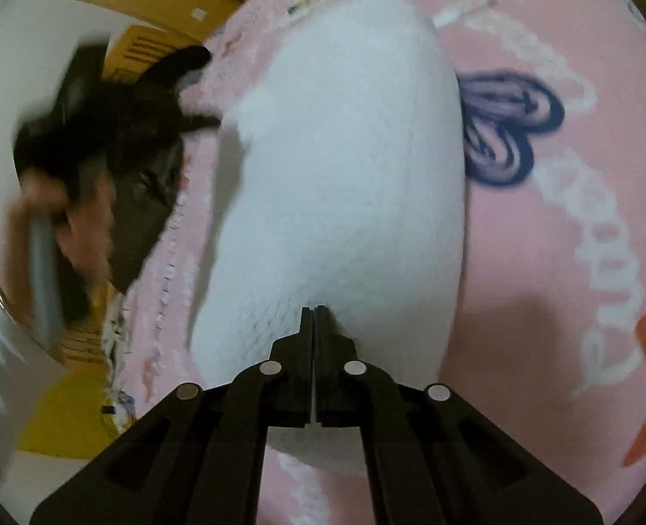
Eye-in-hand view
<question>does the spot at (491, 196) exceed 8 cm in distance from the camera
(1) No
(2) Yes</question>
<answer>2</answer>
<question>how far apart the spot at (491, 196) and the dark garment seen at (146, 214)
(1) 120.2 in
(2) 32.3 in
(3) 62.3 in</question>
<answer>2</answer>
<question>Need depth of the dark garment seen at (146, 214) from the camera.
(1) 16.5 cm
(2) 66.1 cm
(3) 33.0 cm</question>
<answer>2</answer>
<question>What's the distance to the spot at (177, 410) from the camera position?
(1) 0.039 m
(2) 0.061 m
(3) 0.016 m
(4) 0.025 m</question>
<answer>2</answer>
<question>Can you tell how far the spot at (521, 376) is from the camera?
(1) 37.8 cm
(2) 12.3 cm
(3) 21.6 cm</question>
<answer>2</answer>
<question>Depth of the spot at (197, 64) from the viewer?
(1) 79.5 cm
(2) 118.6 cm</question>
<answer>1</answer>
